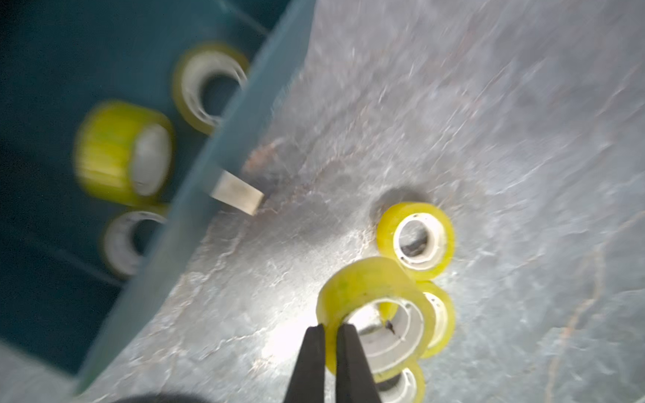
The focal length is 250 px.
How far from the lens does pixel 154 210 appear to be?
145 millimetres

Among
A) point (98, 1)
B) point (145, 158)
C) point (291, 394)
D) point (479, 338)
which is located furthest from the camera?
point (479, 338)

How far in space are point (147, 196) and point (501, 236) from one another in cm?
23.4

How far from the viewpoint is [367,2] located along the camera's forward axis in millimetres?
166

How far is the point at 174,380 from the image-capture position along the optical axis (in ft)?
0.556

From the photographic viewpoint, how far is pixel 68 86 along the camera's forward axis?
0.482ft

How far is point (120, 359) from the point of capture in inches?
6.50

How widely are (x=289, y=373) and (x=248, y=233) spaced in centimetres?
9.7

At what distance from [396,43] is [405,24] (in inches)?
0.53

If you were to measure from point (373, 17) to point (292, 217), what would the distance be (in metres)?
0.138

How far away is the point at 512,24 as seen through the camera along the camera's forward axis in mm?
177

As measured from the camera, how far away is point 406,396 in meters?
0.171

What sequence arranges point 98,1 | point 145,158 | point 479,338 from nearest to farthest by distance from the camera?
point 145,158, point 98,1, point 479,338

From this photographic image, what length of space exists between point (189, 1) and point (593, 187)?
1.025 feet

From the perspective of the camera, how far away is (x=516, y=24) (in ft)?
0.581

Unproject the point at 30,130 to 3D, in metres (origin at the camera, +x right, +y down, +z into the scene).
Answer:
(-0.171, -0.039, 0.147)

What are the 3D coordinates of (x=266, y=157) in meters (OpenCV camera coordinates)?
(-0.037, -0.028, 0.166)

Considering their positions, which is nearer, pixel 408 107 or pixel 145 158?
pixel 145 158

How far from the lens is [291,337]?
176 millimetres

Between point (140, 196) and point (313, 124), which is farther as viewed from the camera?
point (313, 124)

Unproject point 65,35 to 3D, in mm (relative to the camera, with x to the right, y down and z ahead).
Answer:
(-150, -90, 145)

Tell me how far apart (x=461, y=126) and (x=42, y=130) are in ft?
0.877
